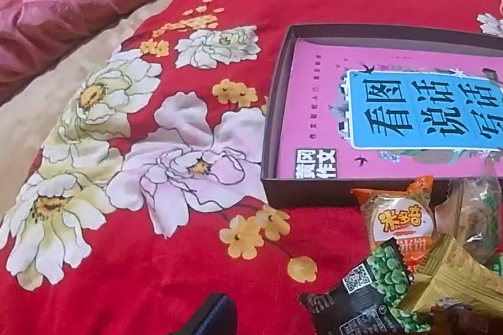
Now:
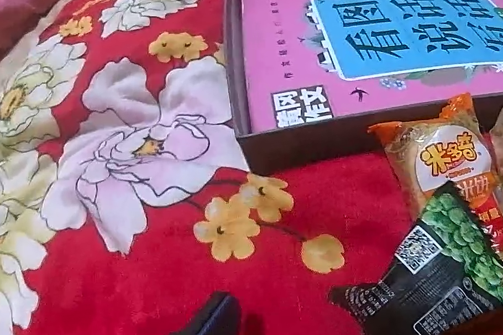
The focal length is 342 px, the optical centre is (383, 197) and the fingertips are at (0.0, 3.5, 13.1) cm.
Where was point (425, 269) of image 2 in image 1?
[356, 292]
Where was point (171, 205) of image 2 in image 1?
[208, 213]
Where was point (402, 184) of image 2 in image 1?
[367, 234]
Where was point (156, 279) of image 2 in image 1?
[184, 259]
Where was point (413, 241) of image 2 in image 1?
[356, 272]
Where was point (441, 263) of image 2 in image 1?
[368, 291]
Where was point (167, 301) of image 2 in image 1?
[189, 275]
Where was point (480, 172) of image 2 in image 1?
[420, 235]
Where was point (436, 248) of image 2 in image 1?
[368, 280]
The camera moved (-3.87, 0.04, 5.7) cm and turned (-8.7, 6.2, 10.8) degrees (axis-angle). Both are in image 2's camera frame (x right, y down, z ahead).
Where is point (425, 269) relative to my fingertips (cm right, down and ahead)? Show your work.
In image 1: (356, 292)
Lens distortion: small
With the camera's turn undone = (356, 292) rotated by (8.7, -6.2, -10.8) degrees = (333, 246)
Parallax in x = 333 − 425 = -92 px
Pixels from centre = 333 − 383 = -50 px
Depth = (focal length × move right − pixels from centre × move ahead) ÷ parallax = (342 × (-3.87) − (-50) × 5.7) ÷ (-92) = (-1323.54 − (-285)) ÷ (-92) = -1038.54 ÷ (-92) = 11.3 cm
Right of the camera = (x − centre x) × depth ÷ focal length = (425 − 383) × 11.3 ÷ 342 = 1.4 cm
Down from the camera = (y − centre y) × depth ÷ focal length = (269 − 197) × 11.3 ÷ 342 = 2.4 cm
Offset = (right, down, depth) − fingertips = (1.4, 2.4, 11.3) − (0.0, 3.5, 13.1) = (1.4, -1.1, -1.8) cm
Between the fingers? maybe
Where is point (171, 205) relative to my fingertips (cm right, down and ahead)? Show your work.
In image 1: (208, 213)
Lens distortion: too large to triangulate
Depth by eye ≈ 12.9 cm
Right of the camera ≈ -9.3 cm
Down from the camera ≈ 0.4 cm
Offset = (right, down, depth) − fingertips = (-9.3, 0.4, 12.9) − (0.0, 3.5, 13.1) = (-9.3, -3.1, -0.2) cm
Between the fingers? no
